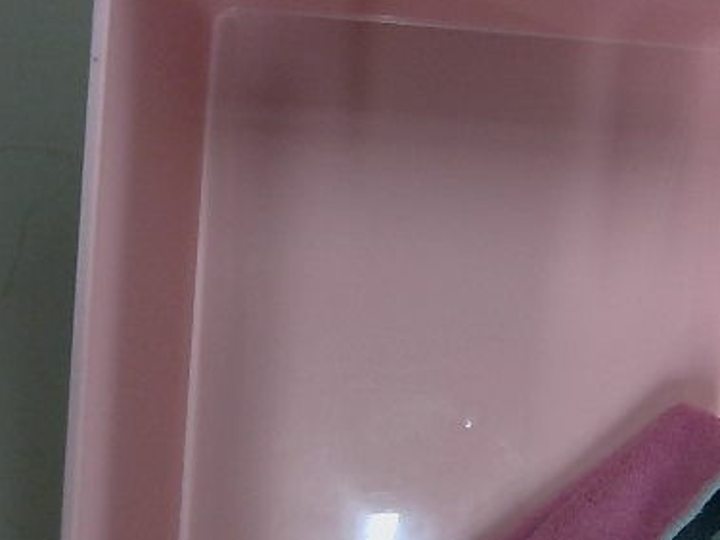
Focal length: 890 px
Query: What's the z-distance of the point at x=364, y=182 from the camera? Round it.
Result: 35 centimeters
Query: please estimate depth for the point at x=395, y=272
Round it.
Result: 35 centimeters
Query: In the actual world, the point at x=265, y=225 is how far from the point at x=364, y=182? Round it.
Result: 4 centimeters
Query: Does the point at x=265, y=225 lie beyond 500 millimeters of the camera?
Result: No
